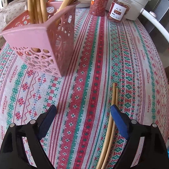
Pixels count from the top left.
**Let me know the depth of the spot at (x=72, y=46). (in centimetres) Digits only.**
13.5

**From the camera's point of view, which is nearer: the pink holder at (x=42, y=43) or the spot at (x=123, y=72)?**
pink holder at (x=42, y=43)

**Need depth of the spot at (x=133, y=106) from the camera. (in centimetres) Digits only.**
13.0

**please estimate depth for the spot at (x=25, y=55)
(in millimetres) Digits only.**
77

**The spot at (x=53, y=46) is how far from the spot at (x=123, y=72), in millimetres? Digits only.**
140

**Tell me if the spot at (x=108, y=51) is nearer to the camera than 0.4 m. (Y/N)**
Y.

